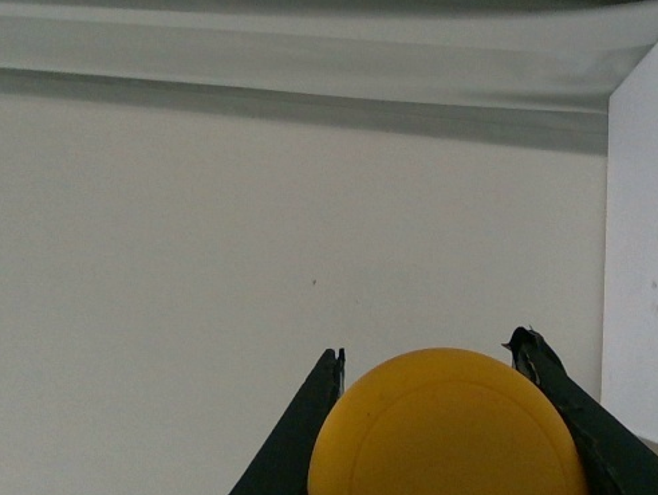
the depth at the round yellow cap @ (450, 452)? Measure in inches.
2.7 in
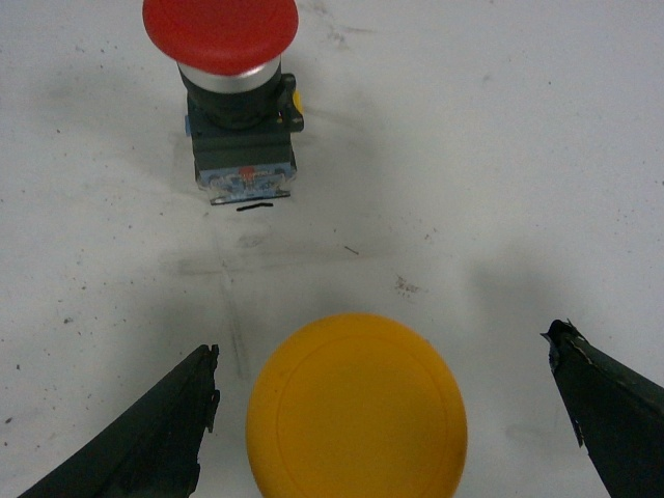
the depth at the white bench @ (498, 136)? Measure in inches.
7.5 in
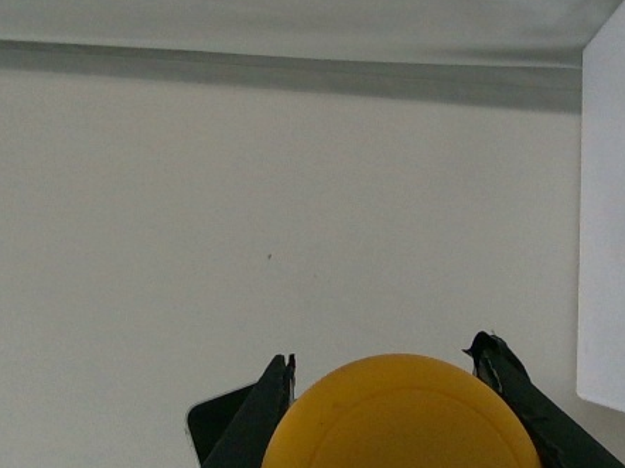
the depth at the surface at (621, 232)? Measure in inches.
25.3 in
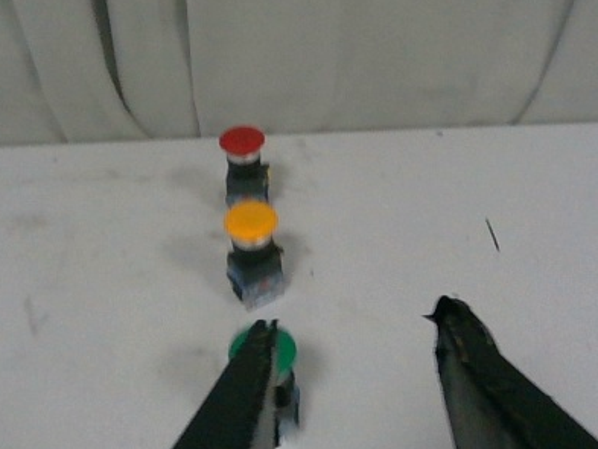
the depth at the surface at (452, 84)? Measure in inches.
22.9 in
